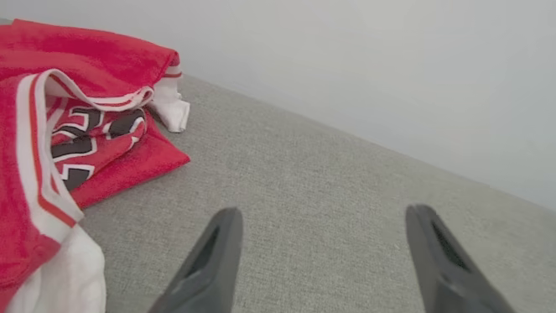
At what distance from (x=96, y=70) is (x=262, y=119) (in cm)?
15.6

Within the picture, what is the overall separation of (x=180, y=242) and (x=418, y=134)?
478mm

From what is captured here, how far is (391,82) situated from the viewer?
590 millimetres

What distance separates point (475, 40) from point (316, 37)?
0.221 meters

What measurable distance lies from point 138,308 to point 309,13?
17.19 inches

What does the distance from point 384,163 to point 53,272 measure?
29.7 centimetres

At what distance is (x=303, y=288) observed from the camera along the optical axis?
251mm

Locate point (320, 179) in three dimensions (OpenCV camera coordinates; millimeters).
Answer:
(36, 20, 347)

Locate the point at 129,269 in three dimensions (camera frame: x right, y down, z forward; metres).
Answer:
(-0.079, 0.061, 0.232)

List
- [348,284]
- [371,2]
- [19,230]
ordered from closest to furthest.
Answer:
[19,230]
[348,284]
[371,2]

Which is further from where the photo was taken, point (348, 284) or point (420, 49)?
point (420, 49)

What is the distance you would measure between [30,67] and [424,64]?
481 mm

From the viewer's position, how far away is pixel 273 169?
340mm

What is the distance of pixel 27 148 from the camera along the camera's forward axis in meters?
0.205

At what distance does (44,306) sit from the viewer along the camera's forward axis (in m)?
0.204

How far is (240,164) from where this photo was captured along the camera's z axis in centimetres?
33.2

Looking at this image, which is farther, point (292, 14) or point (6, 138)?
point (292, 14)

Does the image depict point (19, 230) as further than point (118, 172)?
No

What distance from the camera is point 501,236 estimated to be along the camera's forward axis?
36.7 centimetres

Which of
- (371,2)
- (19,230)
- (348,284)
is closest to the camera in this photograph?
(19,230)

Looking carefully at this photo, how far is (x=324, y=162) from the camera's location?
0.372 m

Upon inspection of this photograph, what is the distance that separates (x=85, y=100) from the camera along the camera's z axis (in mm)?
259

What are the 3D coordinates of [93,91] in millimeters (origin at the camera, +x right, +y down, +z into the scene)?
(-116, -41, 276)
